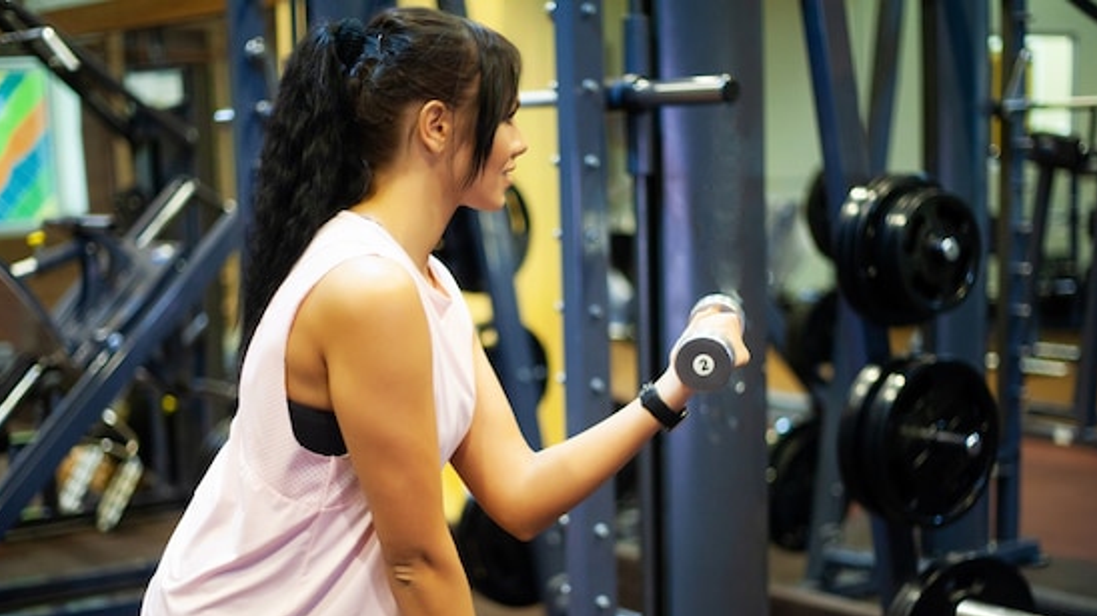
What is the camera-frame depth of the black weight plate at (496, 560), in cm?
353.5
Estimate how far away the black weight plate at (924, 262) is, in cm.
258.6
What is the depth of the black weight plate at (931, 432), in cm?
259.0
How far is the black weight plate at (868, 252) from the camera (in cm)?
255.9
